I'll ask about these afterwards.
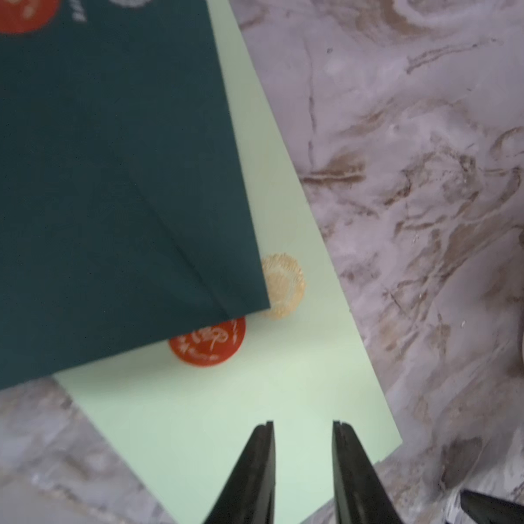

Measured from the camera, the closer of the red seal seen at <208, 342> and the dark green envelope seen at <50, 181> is the dark green envelope.
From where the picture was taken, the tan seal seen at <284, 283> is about 5.0 inches away.
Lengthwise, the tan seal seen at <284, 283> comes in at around 1.0 inches.
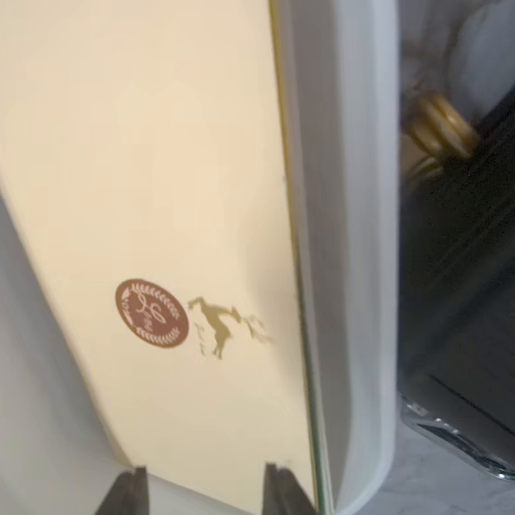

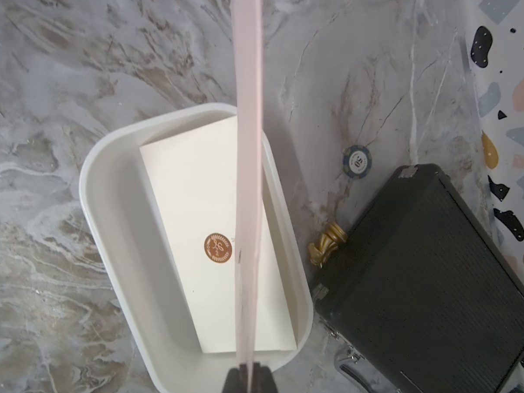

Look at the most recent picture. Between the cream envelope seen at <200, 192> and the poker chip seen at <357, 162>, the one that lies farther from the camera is the poker chip.
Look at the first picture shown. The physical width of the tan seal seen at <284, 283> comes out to 0.7 inches.
